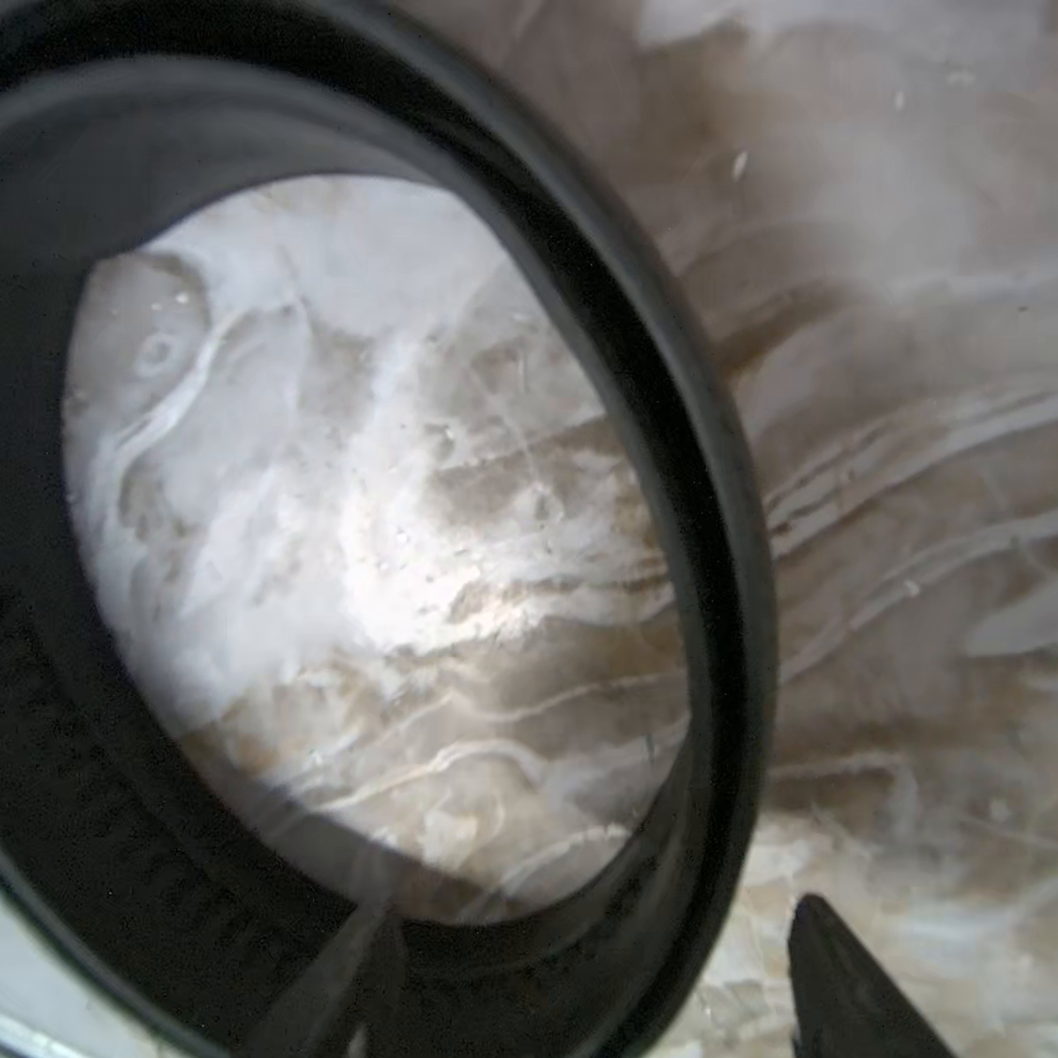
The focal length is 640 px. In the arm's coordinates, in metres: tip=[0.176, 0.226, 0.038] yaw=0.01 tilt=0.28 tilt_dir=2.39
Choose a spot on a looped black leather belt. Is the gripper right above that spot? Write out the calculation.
Looped black leather belt: at (8, 133)
Spot straight below the gripper: (626, 828)
Error right in the picture: about -0.069 m
Error up in the picture: about 0.099 m
Picture right, in the arm's axes = (cos(yaw), sin(yaw)) = (cos(0.01), sin(0.01)) = (1.000, 0.010)
Picture up, in the arm's axes = (-sin(yaw), cos(yaw)) = (-0.010, 1.000)
Move = error right * picture right + error up * picture up = -0.069 * (1.000, 0.010) + 0.099 * (-0.010, 1.000) = (-0.070, 0.098) m
Goal = tip + move = (0.176, 0.226) + (-0.070, 0.098) = (0.106, 0.324) m
Distance to move = sqrt((-0.070)^2 + 0.098^2) = 0.120 m
Lined up (within 0.02 m)? 0.120 >= 0.02, so no
